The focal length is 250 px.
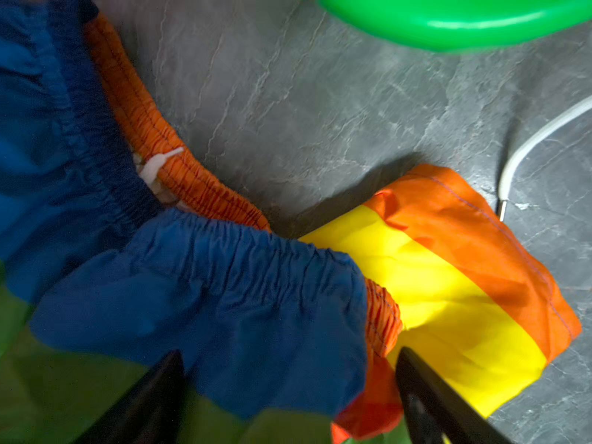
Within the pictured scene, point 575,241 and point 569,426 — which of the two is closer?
point 575,241

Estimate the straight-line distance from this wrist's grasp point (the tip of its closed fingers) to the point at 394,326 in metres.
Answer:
0.049

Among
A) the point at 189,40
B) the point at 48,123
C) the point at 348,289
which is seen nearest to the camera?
the point at 348,289

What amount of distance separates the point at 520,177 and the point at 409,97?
3.13 inches

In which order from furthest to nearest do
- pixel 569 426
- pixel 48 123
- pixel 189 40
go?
pixel 569 426 → pixel 189 40 → pixel 48 123

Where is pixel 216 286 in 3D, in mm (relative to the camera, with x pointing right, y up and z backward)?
(-32, -24, -98)

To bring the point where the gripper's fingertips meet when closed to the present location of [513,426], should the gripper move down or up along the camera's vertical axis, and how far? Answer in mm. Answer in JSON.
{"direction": "down", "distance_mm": 100}

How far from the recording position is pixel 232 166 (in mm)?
168

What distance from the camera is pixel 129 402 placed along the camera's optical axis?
6.8cm

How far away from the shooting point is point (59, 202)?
126 millimetres

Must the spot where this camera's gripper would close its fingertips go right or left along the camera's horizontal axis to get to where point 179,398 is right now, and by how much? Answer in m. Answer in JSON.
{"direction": "left", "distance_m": 0.037}

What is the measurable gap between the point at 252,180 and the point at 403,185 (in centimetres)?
9.4

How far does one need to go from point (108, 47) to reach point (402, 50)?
17.1 centimetres

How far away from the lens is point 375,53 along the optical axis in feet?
0.462

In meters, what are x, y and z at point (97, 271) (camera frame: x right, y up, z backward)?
(-0.080, -0.018, -0.097)

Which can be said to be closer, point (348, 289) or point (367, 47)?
point (348, 289)

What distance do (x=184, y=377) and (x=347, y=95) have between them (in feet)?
0.503

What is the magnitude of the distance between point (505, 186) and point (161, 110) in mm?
219

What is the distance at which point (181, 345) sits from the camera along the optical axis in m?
0.090

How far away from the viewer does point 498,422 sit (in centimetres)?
20.2

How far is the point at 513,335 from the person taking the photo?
4.87 inches

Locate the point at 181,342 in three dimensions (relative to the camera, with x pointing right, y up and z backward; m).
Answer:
(-0.042, -0.041, -0.091)

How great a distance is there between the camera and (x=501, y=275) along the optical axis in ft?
0.421

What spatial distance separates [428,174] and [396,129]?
0.032 m

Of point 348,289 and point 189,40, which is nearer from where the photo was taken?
point 348,289

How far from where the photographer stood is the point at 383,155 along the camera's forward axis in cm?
15.6

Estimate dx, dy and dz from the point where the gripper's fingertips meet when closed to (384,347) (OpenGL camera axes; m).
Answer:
(0.040, 0.002, -0.010)
